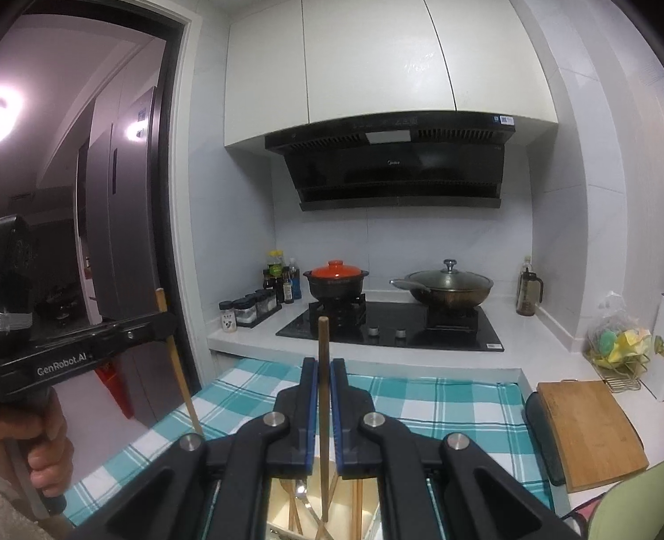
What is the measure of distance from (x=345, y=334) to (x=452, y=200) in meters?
0.71

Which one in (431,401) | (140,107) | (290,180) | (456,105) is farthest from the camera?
(290,180)

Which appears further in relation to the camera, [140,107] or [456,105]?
[140,107]

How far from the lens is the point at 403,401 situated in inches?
22.89

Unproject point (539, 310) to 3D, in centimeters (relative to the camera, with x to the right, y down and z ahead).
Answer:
(83.1, 14.1, 84.2)

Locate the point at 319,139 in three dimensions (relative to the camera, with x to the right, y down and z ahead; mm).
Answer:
(-41, -454, 869)

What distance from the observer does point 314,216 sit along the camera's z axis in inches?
50.84

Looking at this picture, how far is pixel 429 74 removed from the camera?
67.6 centimetres

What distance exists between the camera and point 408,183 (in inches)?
40.27

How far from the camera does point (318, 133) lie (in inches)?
33.38

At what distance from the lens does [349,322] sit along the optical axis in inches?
37.72

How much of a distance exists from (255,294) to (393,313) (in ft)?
1.83

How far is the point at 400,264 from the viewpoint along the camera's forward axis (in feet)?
3.94

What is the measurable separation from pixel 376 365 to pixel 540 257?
827 millimetres

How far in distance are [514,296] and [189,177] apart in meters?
1.40

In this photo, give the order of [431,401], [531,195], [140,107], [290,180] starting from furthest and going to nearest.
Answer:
[290,180], [531,195], [140,107], [431,401]

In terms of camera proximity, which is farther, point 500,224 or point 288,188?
point 288,188

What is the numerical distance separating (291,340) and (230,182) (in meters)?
0.67

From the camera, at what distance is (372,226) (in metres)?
1.21

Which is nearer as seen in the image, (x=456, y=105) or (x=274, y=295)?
(x=456, y=105)

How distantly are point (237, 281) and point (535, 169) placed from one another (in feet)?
4.41

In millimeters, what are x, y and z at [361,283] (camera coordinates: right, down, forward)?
(110, 48, 1008)

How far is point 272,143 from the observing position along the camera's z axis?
35.47 inches
